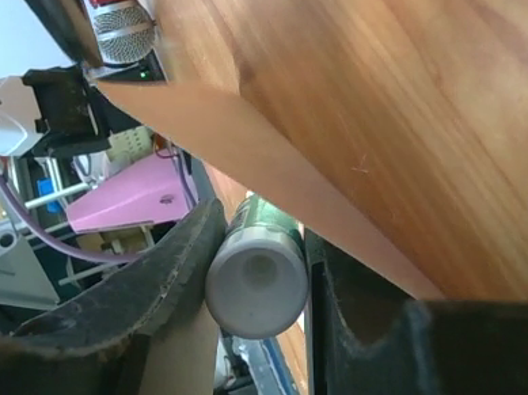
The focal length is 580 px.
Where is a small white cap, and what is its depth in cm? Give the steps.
Location: (258, 277)
Edges: (256, 227), (256, 338)
Size in pixels = 338 − 227 = 111 px
True size ≈ 2.1 cm
Distance = focal length × true size ÷ size in pixels = 580 × 2.1 ÷ 111 = 11.0 cm
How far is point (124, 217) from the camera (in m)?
1.007
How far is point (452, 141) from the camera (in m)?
0.084
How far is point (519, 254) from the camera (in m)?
0.077
